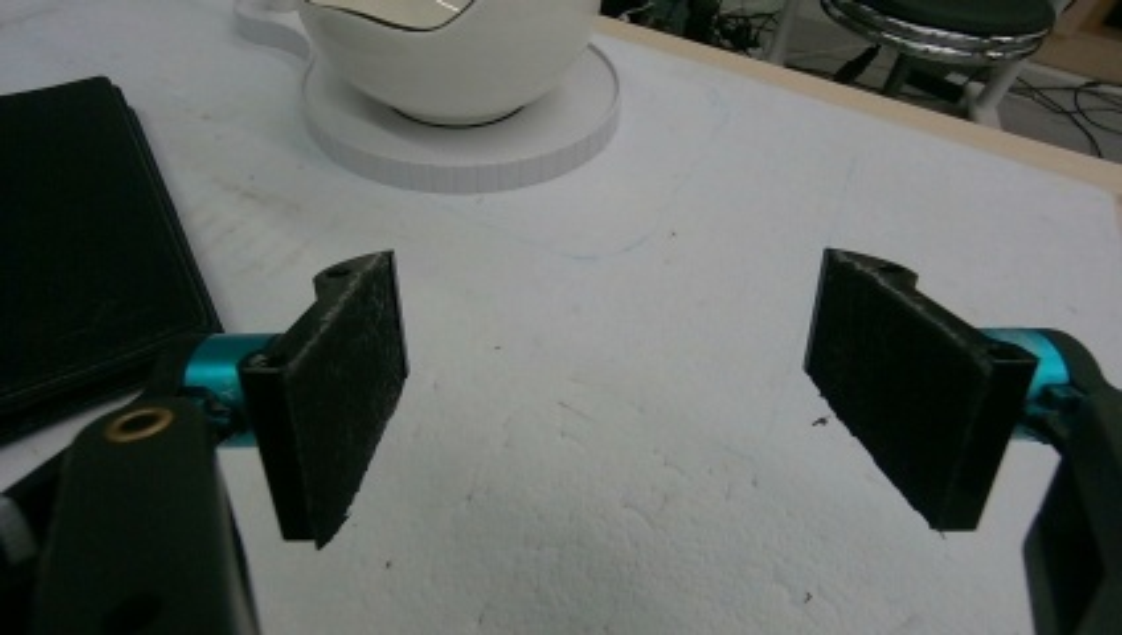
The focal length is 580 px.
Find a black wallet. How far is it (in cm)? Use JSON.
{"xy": [104, 289], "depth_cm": 19.2}
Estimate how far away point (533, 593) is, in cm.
15.2
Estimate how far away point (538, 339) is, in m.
0.209
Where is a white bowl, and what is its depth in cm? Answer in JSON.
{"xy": [453, 59], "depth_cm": 22.3}
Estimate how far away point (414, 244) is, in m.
0.238
